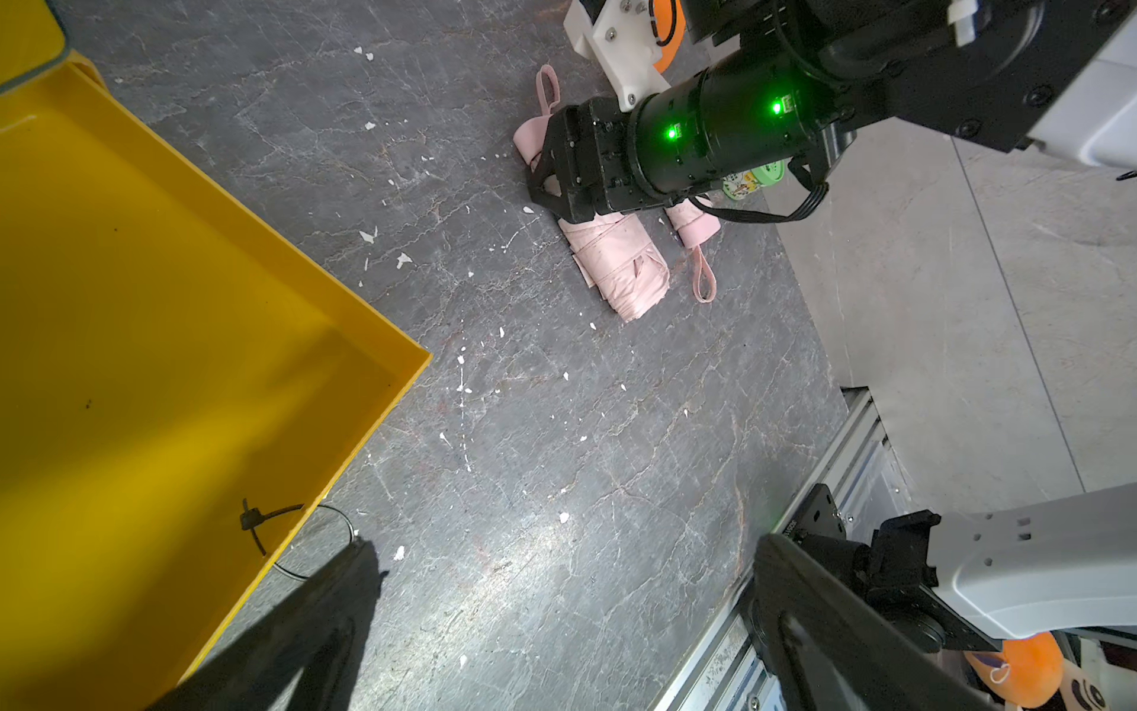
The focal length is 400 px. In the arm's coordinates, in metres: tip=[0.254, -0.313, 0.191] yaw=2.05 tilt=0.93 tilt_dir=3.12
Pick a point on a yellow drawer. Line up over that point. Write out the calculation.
Yellow drawer: pixel (184, 277)
Spot straight below the gripper: (406, 512)
Error right in the picture: about -0.121 m
Error up in the picture: about 0.107 m
Picture right, in the arm's axes = (cos(yaw), sin(yaw)) = (cos(2.05), sin(2.05)) = (-0.461, 0.887)
Picture up, in the arm's axes = (-sin(yaw), cos(yaw)) = (-0.887, -0.461)
Move = error right * picture right + error up * picture up = -0.121 * (-0.461, 0.887) + 0.107 * (-0.887, -0.461) = (-0.039, -0.157) m
New position = tip + move = (0.254, -0.313) + (-0.039, -0.157) = (0.215, -0.470) m
Length of the move = sqrt((-0.039)^2 + (-0.157)^2) = 0.162 m
Lined up already (within 0.02 m)? 0.162 >= 0.02, so no
